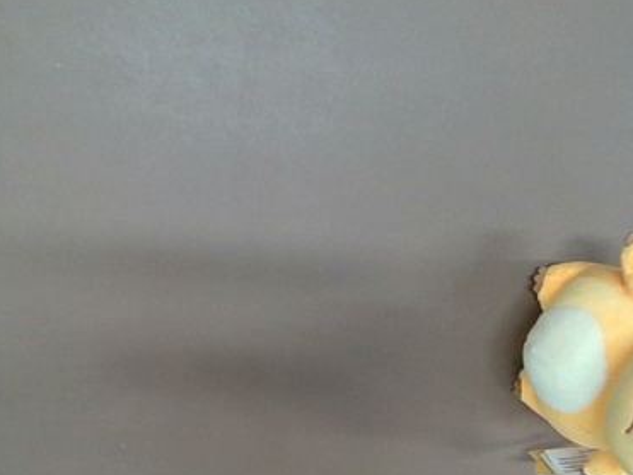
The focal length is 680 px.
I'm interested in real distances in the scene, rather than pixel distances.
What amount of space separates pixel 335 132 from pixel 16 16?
0.254 meters

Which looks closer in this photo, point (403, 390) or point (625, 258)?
point (625, 258)

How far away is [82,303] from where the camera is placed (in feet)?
1.775

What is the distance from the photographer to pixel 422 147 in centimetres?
54.8

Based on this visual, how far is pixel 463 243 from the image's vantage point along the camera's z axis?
566mm

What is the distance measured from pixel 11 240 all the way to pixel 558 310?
425 millimetres

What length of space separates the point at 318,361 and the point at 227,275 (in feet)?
0.351

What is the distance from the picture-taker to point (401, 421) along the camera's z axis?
593mm

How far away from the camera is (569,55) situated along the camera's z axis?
550 millimetres

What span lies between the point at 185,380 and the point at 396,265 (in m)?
0.202

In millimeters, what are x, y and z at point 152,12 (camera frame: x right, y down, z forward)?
(-122, -166, 507)

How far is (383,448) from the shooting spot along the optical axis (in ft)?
1.959

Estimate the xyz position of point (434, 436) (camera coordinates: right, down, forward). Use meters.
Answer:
(0.103, 0.176, 0.599)

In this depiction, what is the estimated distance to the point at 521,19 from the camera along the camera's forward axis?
1.774 feet

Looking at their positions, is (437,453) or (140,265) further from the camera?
(437,453)

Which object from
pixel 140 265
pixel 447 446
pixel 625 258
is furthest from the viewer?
pixel 447 446

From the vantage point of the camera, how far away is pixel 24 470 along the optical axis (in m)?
0.563

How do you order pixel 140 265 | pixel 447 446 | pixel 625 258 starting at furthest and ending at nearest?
1. pixel 447 446
2. pixel 140 265
3. pixel 625 258

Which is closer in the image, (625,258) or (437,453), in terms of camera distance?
(625,258)

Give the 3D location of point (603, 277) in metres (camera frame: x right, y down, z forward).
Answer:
(0.204, 0.030, 0.510)

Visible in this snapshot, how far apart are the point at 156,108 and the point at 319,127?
127 millimetres

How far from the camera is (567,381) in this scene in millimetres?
498

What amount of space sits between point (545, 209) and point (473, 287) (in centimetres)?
8.3
